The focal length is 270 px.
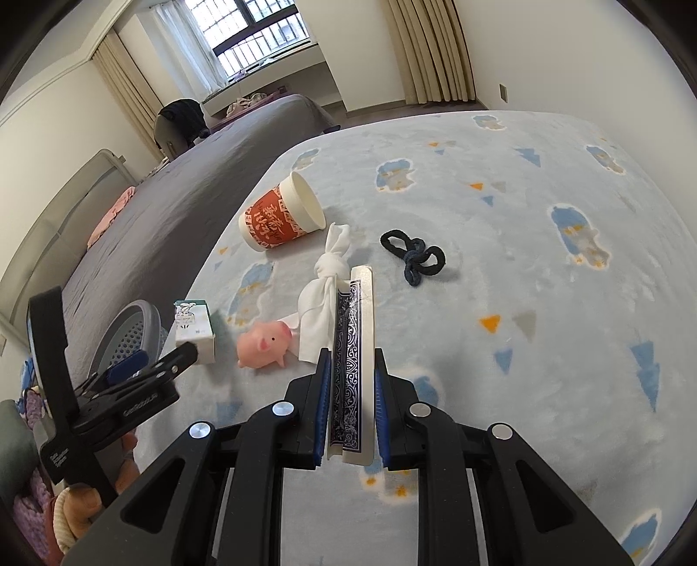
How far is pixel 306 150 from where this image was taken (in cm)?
47.8

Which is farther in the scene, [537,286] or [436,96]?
[436,96]

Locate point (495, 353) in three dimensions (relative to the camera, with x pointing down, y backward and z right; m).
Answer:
(0.038, -0.160, 0.098)

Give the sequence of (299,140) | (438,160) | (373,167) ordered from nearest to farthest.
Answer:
(438,160) < (373,167) < (299,140)

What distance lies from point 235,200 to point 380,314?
2.382ft

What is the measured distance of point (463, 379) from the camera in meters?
0.159

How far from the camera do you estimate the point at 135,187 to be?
5.458 ft

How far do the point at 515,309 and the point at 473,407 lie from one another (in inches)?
3.10

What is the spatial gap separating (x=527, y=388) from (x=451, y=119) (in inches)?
18.22

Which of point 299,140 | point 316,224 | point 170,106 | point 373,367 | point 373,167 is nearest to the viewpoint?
point 373,367

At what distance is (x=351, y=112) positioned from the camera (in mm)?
1875

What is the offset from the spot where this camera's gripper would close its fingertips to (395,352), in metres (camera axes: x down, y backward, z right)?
(0.003, -0.057, 0.031)

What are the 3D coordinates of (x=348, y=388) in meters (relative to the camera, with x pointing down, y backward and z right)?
(0.038, -0.107, -0.001)

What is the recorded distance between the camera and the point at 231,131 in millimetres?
963

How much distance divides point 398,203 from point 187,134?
235.5cm

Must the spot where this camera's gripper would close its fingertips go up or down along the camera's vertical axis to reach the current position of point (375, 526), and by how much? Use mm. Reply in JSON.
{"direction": "down", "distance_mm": 104}

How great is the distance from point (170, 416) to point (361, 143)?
1.610 ft

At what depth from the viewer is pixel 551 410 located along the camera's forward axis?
123 millimetres

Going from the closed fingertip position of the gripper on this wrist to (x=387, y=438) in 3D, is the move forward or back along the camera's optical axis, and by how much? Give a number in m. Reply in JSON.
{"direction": "back", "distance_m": 0.060}

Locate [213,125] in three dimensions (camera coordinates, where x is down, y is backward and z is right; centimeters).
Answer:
(-179.8, -210.7, -142.5)

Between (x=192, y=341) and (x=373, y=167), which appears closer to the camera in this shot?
(x=192, y=341)

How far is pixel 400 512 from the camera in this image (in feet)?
0.397

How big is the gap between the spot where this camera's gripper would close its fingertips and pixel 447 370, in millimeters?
75

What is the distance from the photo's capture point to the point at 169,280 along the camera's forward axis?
1.787 ft

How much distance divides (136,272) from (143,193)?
3.757ft

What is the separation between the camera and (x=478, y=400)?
0.147m

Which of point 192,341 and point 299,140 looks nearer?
point 192,341
